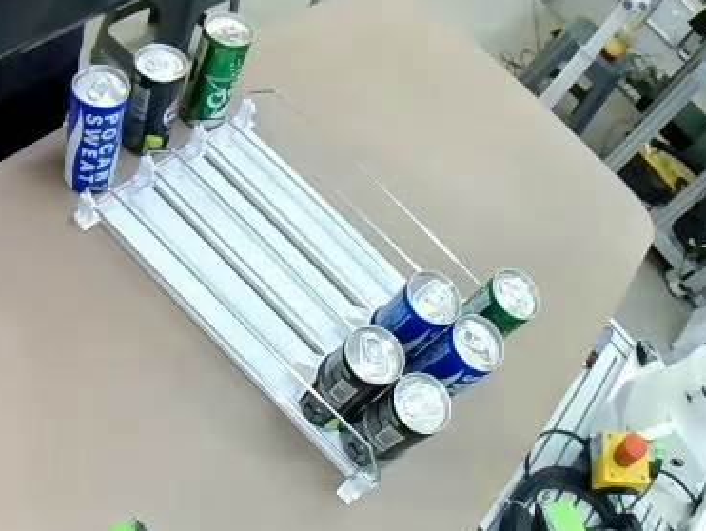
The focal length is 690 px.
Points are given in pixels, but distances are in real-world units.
| range point (240, 442) to point (411, 419) | 6.4in |
| point (411, 419) depth from viewpoint | 20.9in |
| additional distance point (512, 155) beyond point (351, 421) | 14.2in |
| lens-to-point (141, 99) distance | 25.0in |
| depth at point (240, 442) | 23.3in |
| point (398, 341) depth estimate | 23.4in |
| direct distance point (398, 341)–point (512, 155) | 18.4in |
| point (2, 198) z-depth | 24.1in |
